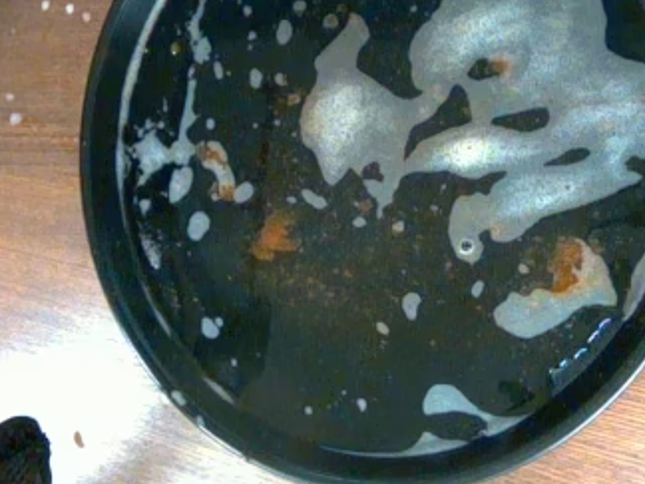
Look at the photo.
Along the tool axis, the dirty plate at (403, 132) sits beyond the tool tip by 260 mm.
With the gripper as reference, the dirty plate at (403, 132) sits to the right.
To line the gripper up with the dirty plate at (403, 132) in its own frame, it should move 24 mm to the right and 31 mm down.
